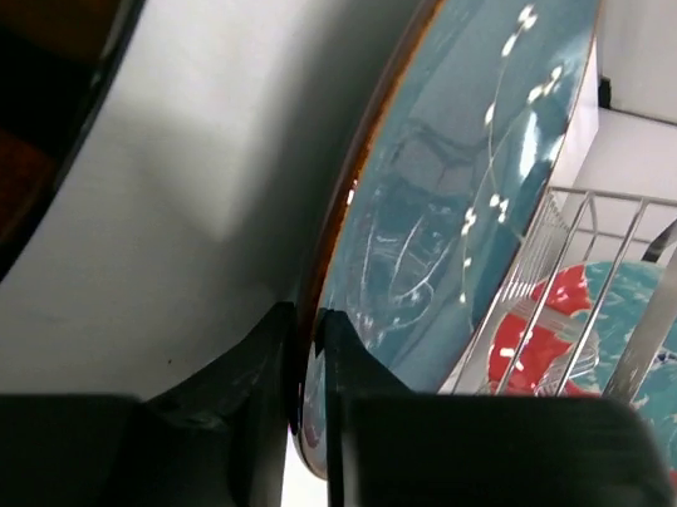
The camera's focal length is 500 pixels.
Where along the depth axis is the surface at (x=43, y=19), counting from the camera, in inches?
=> about 3 in
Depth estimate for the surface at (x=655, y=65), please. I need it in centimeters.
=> about 49 cm
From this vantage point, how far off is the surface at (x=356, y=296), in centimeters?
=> about 17 cm
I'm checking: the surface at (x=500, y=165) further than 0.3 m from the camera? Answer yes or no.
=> no
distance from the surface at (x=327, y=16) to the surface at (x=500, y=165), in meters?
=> about 0.15 m
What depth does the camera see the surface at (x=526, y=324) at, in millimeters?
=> about 466 mm
